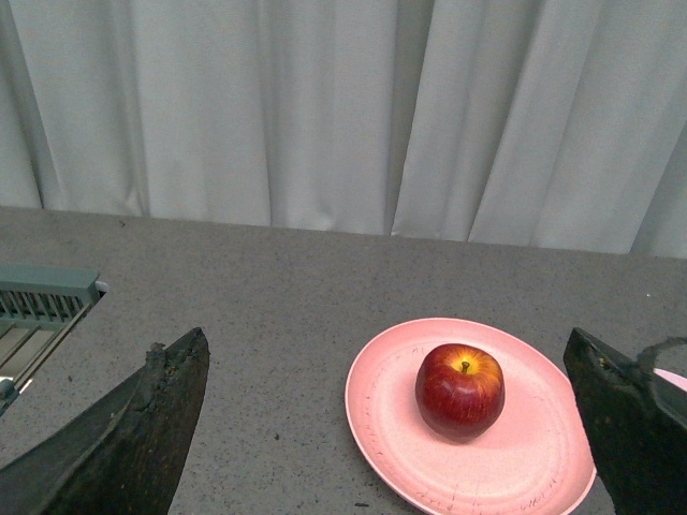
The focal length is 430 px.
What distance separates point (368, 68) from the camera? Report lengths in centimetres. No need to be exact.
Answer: 57
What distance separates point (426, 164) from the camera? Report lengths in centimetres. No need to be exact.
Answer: 63
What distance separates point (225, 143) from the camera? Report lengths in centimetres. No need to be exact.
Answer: 65
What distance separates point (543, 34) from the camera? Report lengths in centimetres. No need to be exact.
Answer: 52
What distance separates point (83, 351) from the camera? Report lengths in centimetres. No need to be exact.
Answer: 47
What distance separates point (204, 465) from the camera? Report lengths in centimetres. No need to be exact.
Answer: 37
